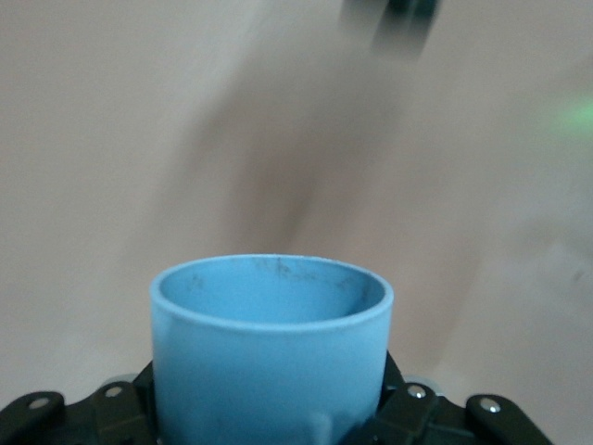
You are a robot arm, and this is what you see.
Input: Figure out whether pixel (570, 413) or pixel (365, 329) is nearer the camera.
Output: I'd say pixel (365, 329).
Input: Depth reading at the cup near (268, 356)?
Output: The camera is 0.086 m from the cup near (268, 356).
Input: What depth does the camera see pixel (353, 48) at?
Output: It's about 0.494 m away.
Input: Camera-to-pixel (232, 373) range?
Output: The camera is 0.087 m from pixel (232, 373).
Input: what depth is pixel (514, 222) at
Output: Roughly 0.562 m.
